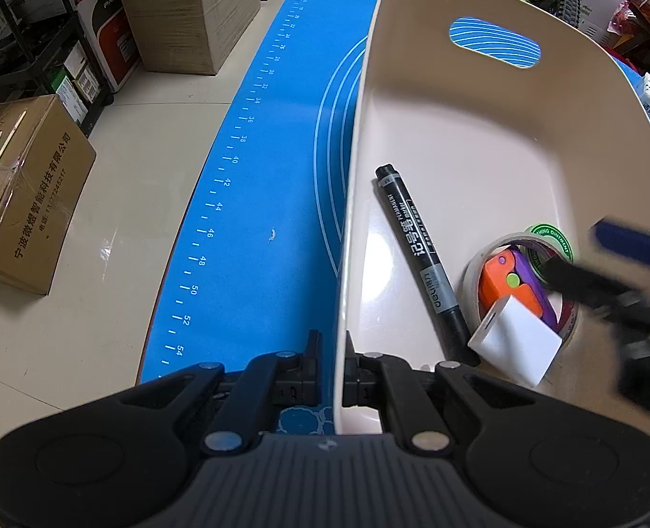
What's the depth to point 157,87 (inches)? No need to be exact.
33 in
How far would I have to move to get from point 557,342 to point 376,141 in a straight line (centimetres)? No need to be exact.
19 cm
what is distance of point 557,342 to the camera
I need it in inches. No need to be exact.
7 in
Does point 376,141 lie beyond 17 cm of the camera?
Yes
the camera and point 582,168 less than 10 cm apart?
No
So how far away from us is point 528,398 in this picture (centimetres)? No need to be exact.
7 cm
